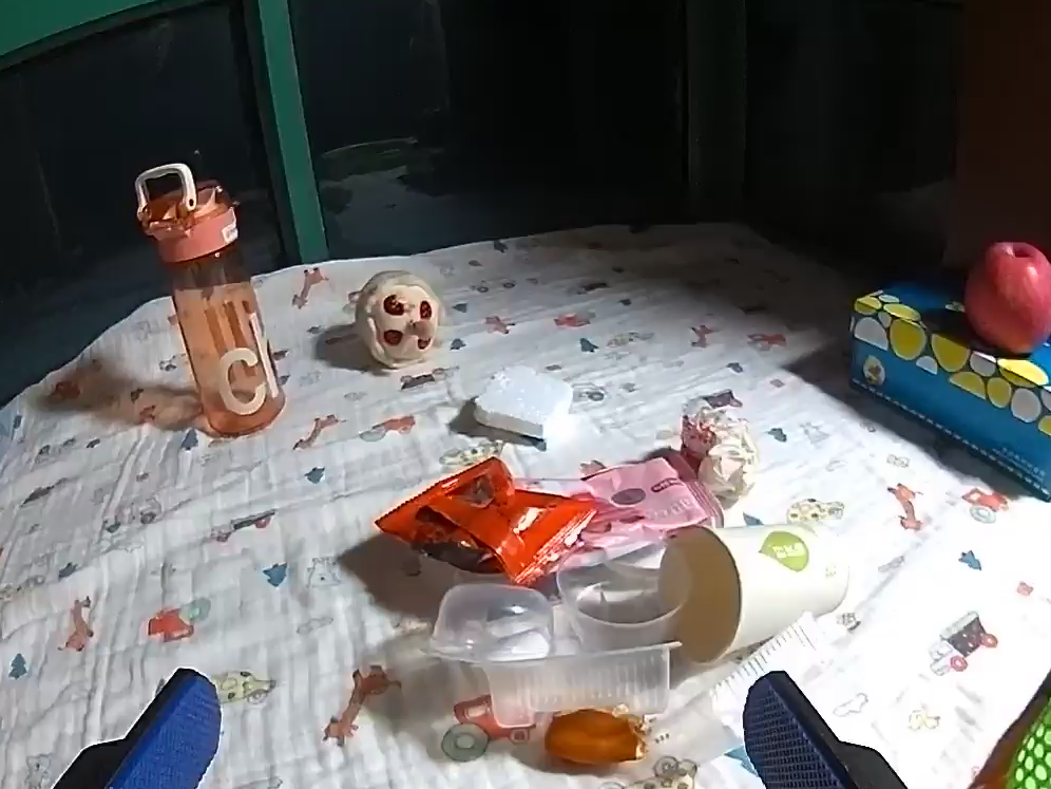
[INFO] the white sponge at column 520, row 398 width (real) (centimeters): 7
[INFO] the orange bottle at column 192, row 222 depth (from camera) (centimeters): 42
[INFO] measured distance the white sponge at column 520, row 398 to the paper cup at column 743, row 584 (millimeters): 261
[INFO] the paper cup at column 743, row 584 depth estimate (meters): 0.26
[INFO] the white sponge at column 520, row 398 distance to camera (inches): 19
